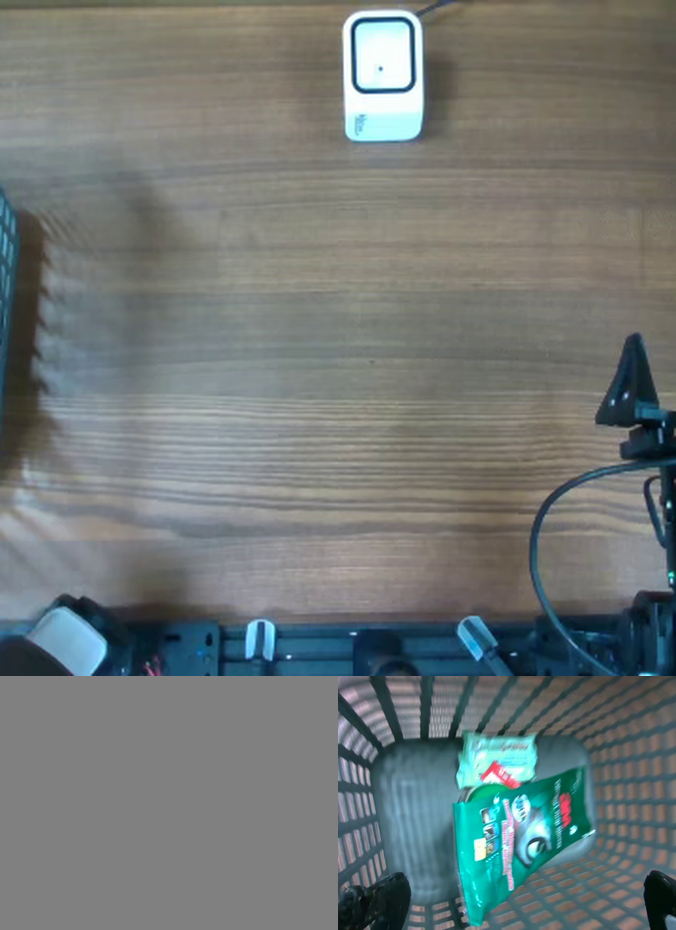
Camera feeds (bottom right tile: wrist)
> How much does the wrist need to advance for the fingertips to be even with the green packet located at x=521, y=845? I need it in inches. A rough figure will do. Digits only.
6
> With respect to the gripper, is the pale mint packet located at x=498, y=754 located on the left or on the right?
left
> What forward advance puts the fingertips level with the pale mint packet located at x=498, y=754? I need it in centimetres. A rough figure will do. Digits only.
26
